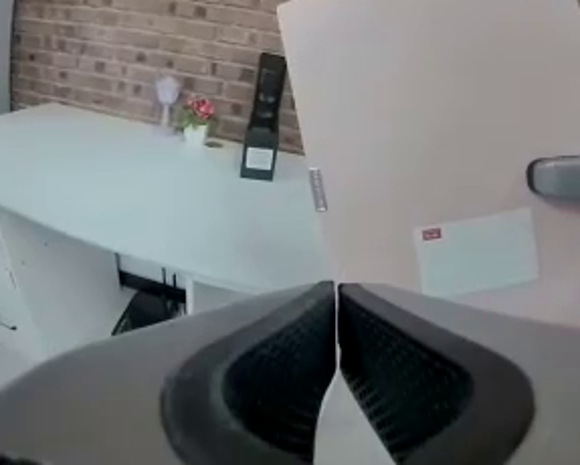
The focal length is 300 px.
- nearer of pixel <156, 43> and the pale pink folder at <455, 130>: the pale pink folder at <455, 130>
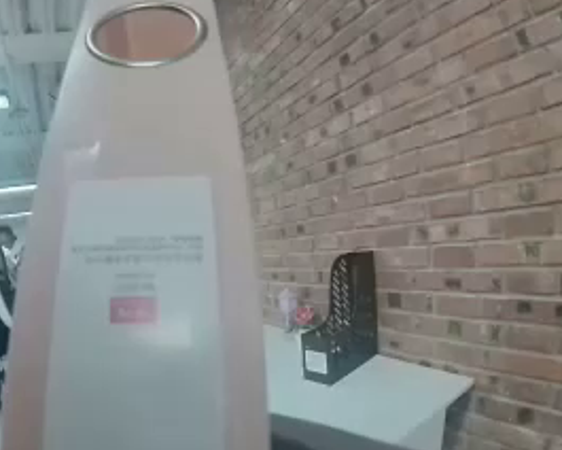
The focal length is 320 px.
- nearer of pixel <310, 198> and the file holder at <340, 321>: the file holder at <340, 321>
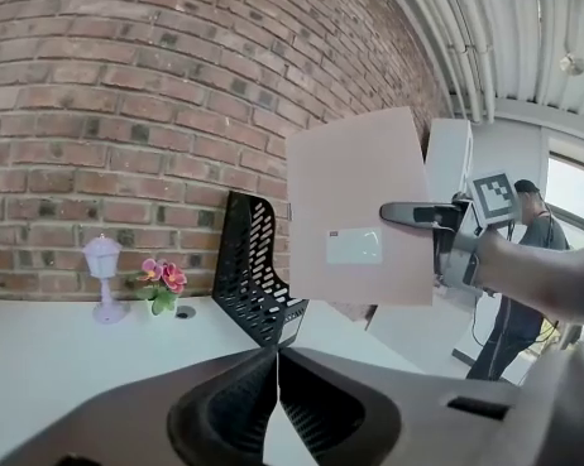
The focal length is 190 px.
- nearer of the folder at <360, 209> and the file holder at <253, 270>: the folder
